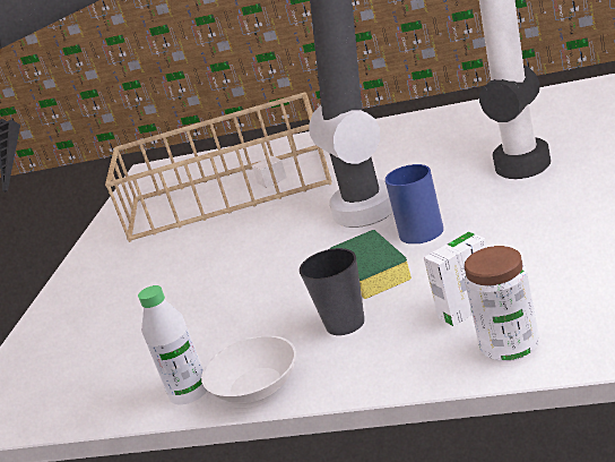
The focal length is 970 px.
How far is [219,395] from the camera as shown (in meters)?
1.15

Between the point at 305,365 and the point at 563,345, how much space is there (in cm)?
31.8

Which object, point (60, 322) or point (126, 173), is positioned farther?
point (126, 173)

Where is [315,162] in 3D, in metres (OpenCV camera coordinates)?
(0.016, -0.127, 1.793)

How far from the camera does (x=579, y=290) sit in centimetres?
120.6

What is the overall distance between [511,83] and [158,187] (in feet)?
2.48

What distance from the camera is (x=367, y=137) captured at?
4.803 ft

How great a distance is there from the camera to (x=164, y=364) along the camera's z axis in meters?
1.19

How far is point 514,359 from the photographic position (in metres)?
1.11

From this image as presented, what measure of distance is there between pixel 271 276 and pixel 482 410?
45.9cm

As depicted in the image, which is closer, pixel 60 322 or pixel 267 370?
pixel 267 370

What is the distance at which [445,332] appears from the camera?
1.20 metres

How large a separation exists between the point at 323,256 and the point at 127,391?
31.5 cm

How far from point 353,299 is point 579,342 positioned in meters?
0.29

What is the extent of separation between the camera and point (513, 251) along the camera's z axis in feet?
3.59

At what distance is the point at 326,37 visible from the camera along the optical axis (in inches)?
55.47

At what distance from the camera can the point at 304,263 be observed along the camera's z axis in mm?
1259

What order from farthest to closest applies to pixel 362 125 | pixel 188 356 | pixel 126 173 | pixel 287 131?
pixel 126 173 > pixel 287 131 > pixel 362 125 > pixel 188 356

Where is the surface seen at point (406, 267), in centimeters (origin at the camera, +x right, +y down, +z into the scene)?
(13.6, 5.0, 132.5)

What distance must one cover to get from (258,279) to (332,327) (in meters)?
0.23

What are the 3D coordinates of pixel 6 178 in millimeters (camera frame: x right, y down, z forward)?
(-397, -69, 1274)

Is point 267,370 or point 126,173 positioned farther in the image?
point 126,173

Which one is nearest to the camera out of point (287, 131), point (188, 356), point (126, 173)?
point (188, 356)
